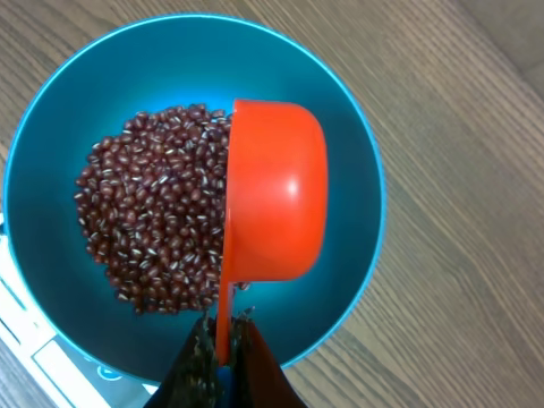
What's the approach distance from the fingertips to the scale located at (82, 385), in centimeters? Tell me briefly. Answer: Looks like 8.1 centimeters.
what depth is the bowl located at (180, 58) at
Measure in centimeters. Tell me briefly. Answer: Estimated at 19.0 centimeters.
Move the end effector until it points at the bowl located at (180, 58) — how far in each direction, sideways and vertical, in centimeters? Answer in a sentence. Answer: Move 2.8 centimeters left and 6.0 centimeters up to align with the bowl located at (180, 58).
Figure out whether the scale located at (82, 385) lies left or right of the hand. Tell me briefly. Answer: left
how much up/down does the arm need to go, in the gripper's frame, to face the scale located at (82, 385) straight on
Measure in centimeters. Tell me briefly. Answer: About 12.0 centimeters down.
